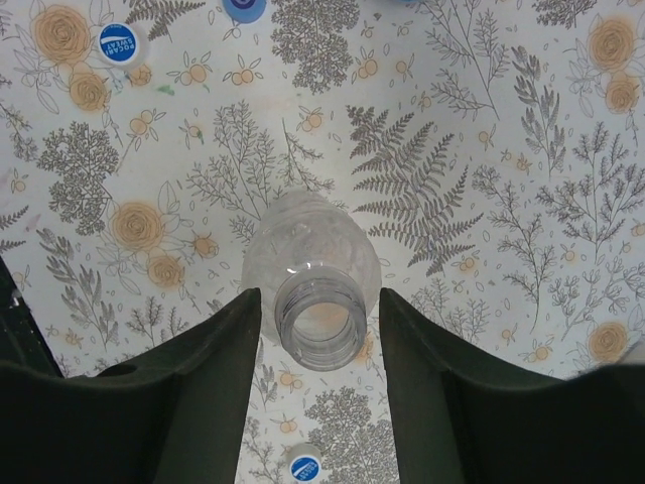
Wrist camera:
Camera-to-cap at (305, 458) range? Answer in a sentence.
The depth is 13.9 inches.

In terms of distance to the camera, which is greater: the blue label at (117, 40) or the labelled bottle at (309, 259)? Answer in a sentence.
My answer is the blue label.

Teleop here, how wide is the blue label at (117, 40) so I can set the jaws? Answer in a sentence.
My estimate is 1.0 inches.

